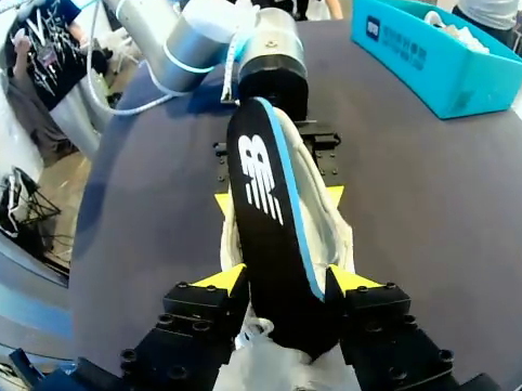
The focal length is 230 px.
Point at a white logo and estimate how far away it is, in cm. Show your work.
Position in the image: (252, 148)
Opposite edges: (249, 137), (266, 212)
Apparent size = √((266 - 249)² + (212 - 137)²) = 77 px
Real size ≈ 5.1 cm
Depth = focal length · real size / apparent size = 230 · 5.1 / 77 = 15.2 cm
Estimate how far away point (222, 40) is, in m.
0.261
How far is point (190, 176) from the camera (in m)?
0.286
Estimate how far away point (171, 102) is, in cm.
40.1
